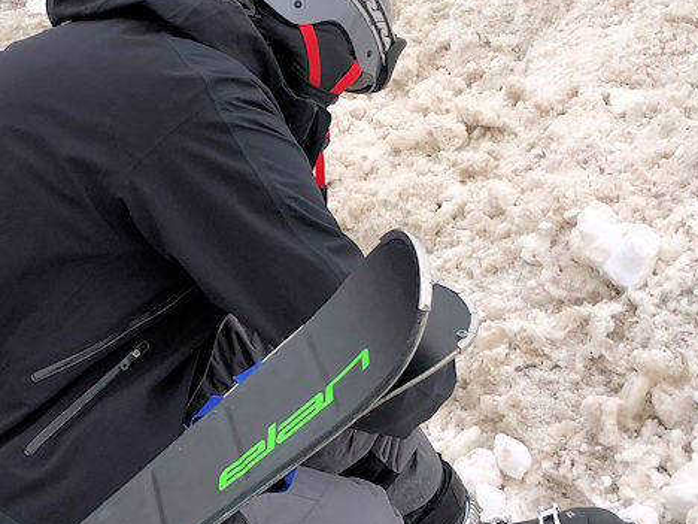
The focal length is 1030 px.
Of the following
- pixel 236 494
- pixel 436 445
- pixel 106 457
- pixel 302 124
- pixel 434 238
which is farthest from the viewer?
pixel 434 238

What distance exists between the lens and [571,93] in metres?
3.43

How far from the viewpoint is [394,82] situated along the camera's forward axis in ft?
13.2

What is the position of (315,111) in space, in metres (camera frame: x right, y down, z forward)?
(-0.06, -0.27, 1.84)

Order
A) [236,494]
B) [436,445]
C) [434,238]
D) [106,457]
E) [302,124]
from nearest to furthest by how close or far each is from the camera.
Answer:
1. [236,494]
2. [106,457]
3. [302,124]
4. [436,445]
5. [434,238]

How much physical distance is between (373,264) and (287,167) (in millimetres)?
446

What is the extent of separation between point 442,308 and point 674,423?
152 cm

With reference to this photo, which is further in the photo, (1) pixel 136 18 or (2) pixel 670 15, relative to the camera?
(2) pixel 670 15

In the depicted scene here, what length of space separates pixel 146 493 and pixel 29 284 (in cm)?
48

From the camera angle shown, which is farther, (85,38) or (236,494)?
(85,38)

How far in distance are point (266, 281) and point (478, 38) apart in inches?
109

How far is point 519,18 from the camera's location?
397cm

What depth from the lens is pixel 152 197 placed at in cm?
141

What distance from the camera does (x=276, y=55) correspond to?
177 cm

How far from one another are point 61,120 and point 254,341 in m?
0.50

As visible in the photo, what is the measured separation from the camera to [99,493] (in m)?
1.44

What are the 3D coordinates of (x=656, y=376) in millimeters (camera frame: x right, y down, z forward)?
(692, 258, 2490)

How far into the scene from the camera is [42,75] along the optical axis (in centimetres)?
146

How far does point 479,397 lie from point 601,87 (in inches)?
47.5

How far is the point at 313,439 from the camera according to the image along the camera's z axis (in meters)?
1.00

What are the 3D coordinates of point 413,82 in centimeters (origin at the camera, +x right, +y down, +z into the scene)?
(24, -68, 396)

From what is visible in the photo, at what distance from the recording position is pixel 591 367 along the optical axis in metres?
2.65

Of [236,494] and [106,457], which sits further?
[106,457]
